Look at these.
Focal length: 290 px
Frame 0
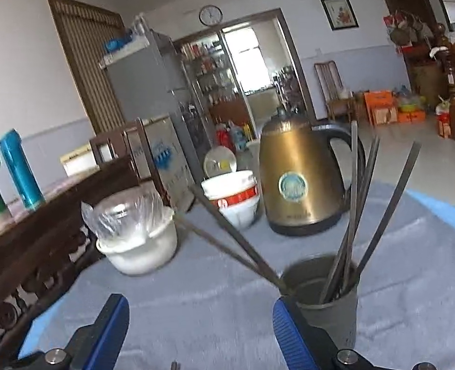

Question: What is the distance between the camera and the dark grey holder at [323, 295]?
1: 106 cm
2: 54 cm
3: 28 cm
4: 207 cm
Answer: 3: 28 cm

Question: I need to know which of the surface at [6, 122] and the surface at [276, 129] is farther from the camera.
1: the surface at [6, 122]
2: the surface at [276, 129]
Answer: 1: the surface at [6, 122]

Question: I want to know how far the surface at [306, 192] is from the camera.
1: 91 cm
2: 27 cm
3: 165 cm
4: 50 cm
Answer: 4: 50 cm

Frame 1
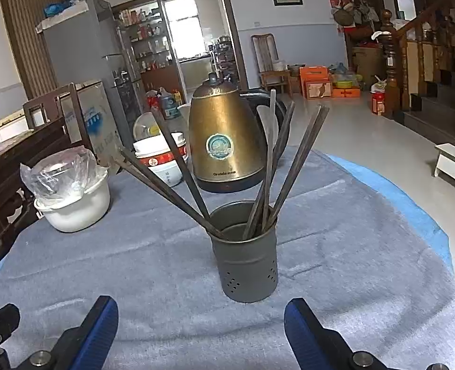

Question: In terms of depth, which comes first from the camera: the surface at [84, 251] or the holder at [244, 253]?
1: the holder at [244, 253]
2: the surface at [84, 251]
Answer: 1: the holder at [244, 253]

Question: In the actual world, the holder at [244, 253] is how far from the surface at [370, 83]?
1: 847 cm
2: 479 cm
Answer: 2: 479 cm

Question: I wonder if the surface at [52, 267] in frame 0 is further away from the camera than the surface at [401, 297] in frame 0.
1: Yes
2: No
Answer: 1: Yes

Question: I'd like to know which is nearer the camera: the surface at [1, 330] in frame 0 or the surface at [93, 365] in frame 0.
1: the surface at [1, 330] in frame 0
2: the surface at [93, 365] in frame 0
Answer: 2: the surface at [93, 365] in frame 0

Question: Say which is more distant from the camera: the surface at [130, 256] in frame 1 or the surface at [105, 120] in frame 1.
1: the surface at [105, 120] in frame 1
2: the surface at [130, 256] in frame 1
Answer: 1: the surface at [105, 120] in frame 1

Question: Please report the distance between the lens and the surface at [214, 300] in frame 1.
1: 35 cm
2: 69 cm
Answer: 1: 35 cm

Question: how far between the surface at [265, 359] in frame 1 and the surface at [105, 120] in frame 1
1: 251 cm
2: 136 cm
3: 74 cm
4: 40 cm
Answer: 1: 251 cm

